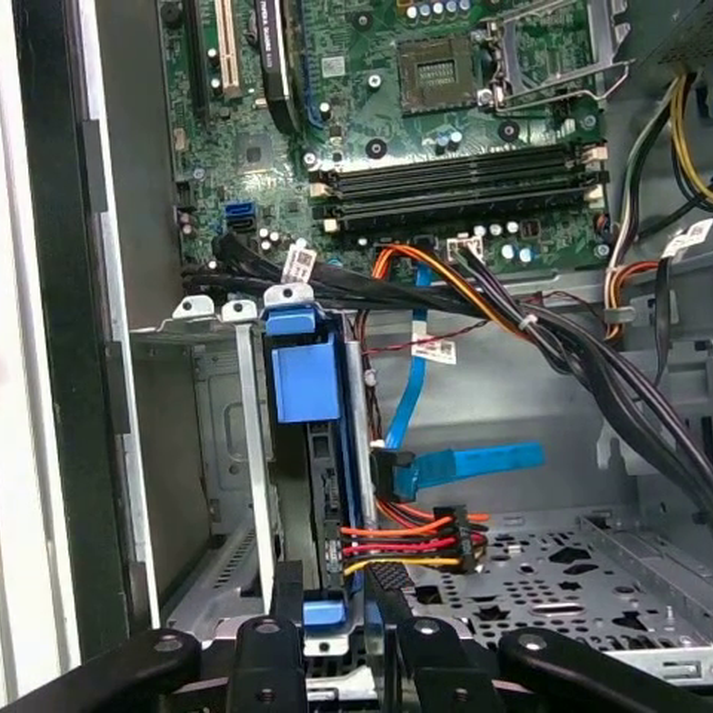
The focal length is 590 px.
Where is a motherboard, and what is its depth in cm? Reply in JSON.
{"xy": [346, 127], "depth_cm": 34.1}
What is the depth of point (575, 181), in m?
0.318
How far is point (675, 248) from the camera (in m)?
0.258
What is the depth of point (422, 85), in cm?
33.5
